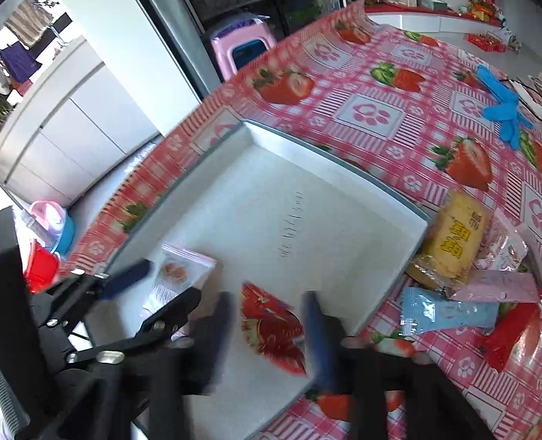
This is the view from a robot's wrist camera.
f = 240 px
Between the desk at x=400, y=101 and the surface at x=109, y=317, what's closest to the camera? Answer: the surface at x=109, y=317
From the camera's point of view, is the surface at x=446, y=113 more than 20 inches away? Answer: no
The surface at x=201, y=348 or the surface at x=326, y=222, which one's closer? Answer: the surface at x=201, y=348
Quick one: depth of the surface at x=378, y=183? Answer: 6.6 inches
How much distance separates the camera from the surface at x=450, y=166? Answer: 7.5 inches
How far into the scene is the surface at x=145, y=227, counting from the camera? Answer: 8.5 inches
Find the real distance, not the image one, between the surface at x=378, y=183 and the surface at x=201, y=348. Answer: 6.4 inches
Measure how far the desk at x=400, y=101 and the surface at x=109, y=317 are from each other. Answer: 17.2 inches
